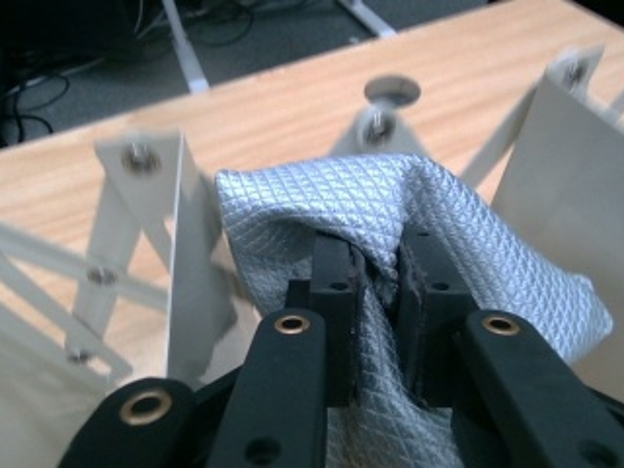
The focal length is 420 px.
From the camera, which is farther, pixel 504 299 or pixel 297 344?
pixel 504 299

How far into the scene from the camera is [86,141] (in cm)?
35.9

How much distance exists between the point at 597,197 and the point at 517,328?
8.7cm

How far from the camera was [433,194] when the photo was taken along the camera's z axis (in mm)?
104

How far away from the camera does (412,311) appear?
80 mm

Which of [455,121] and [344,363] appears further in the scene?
[455,121]

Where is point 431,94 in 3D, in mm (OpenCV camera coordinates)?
(104, -121, 362)

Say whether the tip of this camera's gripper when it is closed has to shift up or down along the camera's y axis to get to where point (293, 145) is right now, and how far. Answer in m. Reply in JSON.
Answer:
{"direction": "up", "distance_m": 0.078}

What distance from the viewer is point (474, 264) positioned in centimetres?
10.1

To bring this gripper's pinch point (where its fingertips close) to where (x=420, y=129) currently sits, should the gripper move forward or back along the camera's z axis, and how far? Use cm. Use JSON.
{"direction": "forward", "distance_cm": 22.3}

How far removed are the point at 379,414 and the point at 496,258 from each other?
4.7cm

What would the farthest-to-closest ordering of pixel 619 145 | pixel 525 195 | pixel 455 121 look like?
pixel 455 121 → pixel 525 195 → pixel 619 145

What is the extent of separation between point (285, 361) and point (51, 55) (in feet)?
6.74

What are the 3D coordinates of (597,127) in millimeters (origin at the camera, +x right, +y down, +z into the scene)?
(84, -31, 119)

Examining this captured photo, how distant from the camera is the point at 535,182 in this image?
0.15 meters

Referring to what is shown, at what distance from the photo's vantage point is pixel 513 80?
366mm

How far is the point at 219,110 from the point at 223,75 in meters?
1.27

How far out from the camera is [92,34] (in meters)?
1.43

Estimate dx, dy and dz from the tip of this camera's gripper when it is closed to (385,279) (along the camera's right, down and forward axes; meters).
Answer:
(0.002, 0.003, -0.019)

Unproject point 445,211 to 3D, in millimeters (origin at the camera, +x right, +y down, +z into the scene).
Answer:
(34, -6, 105)

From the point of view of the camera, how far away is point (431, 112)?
0.35 m

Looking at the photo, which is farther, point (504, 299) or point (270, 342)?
point (504, 299)

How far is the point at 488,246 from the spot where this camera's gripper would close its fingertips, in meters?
0.03

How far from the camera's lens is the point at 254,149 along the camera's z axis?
1.102ft

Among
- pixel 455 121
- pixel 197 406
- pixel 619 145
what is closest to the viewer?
pixel 197 406

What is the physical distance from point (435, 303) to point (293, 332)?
2.6 centimetres

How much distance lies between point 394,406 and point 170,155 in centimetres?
9.0
